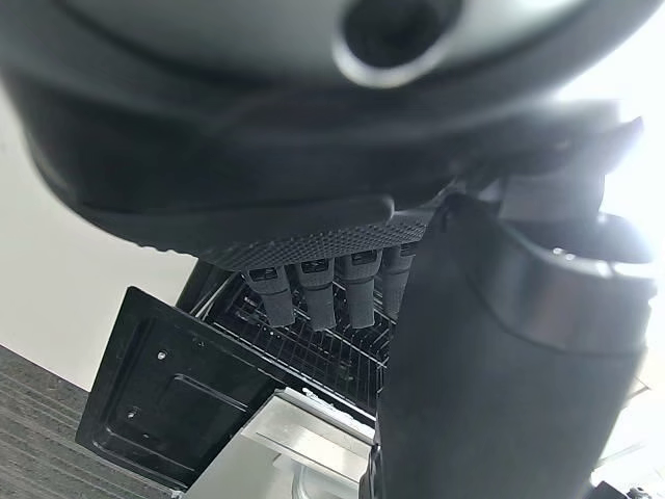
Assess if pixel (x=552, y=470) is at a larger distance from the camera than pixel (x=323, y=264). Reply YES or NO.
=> NO
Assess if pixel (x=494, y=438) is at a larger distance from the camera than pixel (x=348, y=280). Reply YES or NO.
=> NO
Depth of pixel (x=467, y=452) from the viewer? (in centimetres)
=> 7.0
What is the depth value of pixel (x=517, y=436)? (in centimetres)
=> 6.5
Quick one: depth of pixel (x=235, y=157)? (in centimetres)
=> 5.8
